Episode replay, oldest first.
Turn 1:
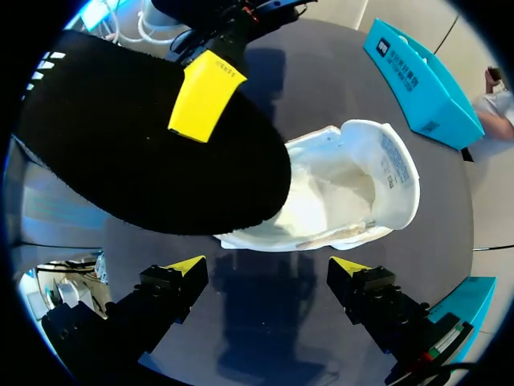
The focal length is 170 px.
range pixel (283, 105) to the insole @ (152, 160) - 253 millimetres
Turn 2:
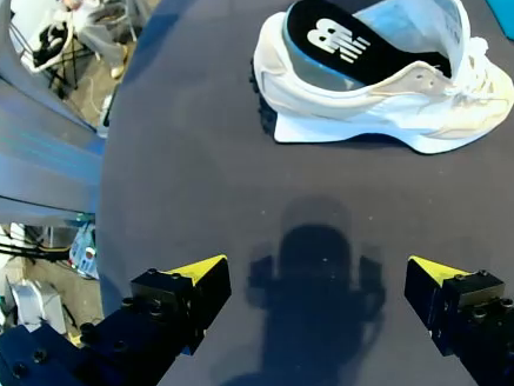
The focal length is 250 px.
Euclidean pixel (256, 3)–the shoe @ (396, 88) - 279 millimetres
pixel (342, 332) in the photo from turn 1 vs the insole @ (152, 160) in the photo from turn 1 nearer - the insole @ (152, 160) in the photo from turn 1
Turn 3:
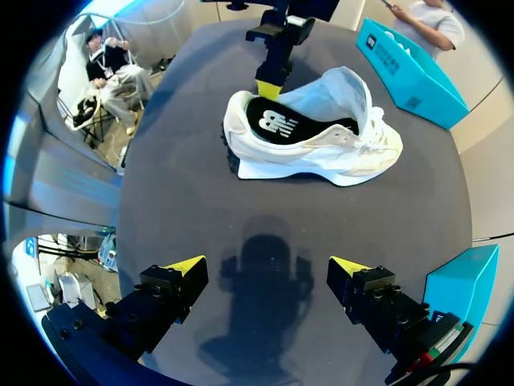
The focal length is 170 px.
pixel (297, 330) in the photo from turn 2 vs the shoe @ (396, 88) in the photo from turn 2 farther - pixel (297, 330) in the photo from turn 2
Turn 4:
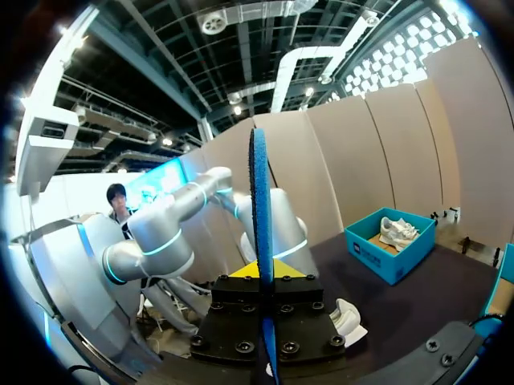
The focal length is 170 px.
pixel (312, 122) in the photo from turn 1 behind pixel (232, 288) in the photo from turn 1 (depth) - 49 millimetres
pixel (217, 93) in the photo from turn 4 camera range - 4864 millimetres
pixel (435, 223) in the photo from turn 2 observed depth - 201 millimetres
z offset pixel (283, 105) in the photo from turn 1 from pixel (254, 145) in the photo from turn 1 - 163 millimetres
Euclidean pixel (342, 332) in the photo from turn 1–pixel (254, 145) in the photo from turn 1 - 281 millimetres
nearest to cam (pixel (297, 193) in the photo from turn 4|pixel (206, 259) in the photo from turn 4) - pixel (297, 193) in the photo from turn 4
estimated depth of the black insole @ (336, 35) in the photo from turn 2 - 151 millimetres
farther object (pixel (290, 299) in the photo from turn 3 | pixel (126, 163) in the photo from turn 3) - pixel (126, 163) in the photo from turn 3
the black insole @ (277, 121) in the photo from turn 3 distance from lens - 194 millimetres
